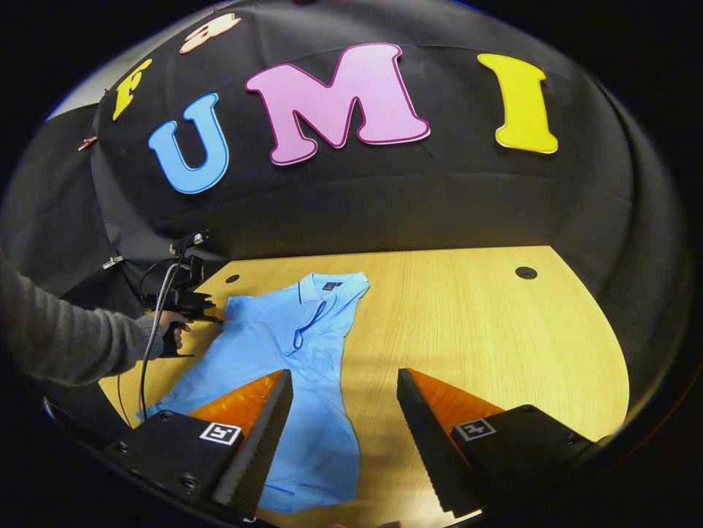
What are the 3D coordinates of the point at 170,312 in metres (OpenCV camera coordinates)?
(-0.319, 0.096, 0.316)

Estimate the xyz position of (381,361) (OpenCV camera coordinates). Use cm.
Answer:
(4.6, 16.1, 31.4)

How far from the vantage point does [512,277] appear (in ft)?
1.408

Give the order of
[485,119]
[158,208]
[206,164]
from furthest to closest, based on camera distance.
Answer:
[158,208] → [206,164] → [485,119]

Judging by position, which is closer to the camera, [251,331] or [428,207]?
[251,331]

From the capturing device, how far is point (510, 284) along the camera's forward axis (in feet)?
1.344

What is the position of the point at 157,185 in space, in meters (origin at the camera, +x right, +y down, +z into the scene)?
(-0.622, -0.296, 0.523)

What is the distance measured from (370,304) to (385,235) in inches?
9.28

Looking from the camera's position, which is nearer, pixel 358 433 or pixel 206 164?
pixel 358 433

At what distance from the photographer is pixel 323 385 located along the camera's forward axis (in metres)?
0.289

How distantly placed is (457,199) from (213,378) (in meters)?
0.651

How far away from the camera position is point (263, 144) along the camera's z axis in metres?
0.445

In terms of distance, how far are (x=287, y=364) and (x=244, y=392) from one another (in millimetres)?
264

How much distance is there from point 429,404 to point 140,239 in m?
1.061

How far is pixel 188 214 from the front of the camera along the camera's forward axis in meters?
0.612

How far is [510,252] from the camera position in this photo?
516mm

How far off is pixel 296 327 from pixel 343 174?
38.1 cm

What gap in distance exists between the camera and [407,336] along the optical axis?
35.0cm

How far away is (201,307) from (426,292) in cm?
44.9

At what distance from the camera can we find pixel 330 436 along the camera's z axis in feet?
0.690

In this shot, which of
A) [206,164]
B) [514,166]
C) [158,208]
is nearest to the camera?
[514,166]

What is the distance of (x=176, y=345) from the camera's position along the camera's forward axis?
30.8 centimetres

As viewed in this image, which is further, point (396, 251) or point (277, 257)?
point (277, 257)
